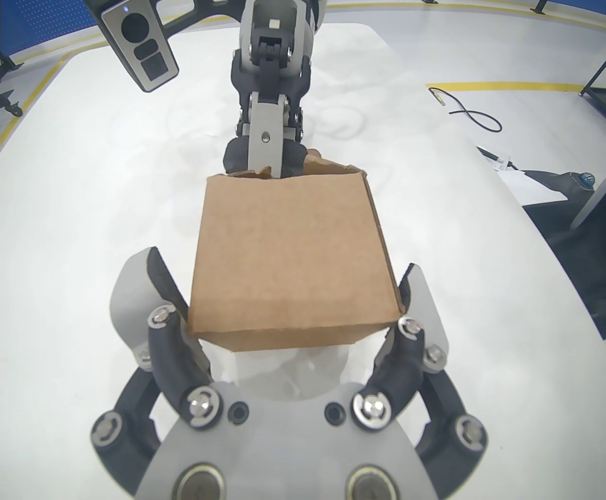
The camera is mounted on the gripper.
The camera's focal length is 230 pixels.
depth to the surface at [86, 375] = 14.4 centimetres
lens-to-surface at [252, 112] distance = 13.1 centimetres
front-most of the carton at [289, 256], the surface at [366, 133] = the carton at [289, 256]
the surface at [351, 225] camera depth = 10.2 centimetres
the carton at [289, 256] ↔ the surface at [382, 370] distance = 5.3 centimetres
